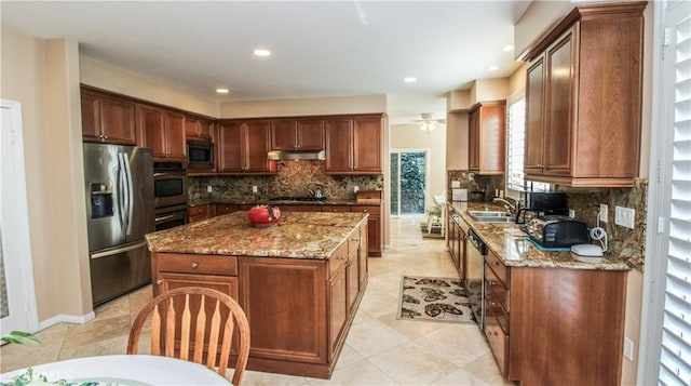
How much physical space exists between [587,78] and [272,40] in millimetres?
2466

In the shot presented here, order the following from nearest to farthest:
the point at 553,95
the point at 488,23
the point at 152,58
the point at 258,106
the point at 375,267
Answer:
the point at 553,95, the point at 488,23, the point at 152,58, the point at 375,267, the point at 258,106

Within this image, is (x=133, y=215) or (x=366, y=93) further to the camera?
(x=366, y=93)

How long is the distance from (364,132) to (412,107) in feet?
5.65

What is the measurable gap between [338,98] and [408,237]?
3198 mm

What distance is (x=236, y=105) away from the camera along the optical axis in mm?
5988

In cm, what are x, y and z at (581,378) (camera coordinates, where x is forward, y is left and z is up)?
(209, -142, -112)

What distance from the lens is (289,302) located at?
2330 mm

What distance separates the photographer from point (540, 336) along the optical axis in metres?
2.13

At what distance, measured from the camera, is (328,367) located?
7.69ft

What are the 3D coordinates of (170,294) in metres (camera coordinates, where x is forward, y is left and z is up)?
(1.45, 0.73, -0.42)

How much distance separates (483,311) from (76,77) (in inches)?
166

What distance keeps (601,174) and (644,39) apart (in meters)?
0.75

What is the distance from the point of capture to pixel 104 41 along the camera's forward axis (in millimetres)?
3158

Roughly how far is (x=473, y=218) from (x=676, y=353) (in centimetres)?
220

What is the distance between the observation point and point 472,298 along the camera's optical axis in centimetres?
337

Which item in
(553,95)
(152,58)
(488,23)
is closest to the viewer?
(553,95)

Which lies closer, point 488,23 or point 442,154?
point 488,23

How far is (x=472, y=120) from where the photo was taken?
5273mm

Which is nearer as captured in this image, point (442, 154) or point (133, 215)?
point (133, 215)

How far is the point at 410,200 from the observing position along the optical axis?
10.2 metres

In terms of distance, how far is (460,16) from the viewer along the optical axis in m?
2.69

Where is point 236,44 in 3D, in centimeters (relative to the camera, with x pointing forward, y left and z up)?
(326, 102, 139)
